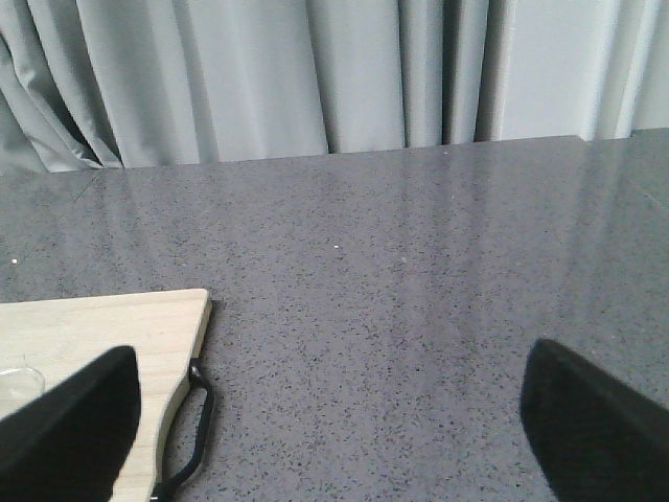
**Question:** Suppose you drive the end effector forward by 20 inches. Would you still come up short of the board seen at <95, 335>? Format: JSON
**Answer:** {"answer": false}

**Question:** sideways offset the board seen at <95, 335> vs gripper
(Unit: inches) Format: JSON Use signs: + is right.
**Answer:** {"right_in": -7.4}

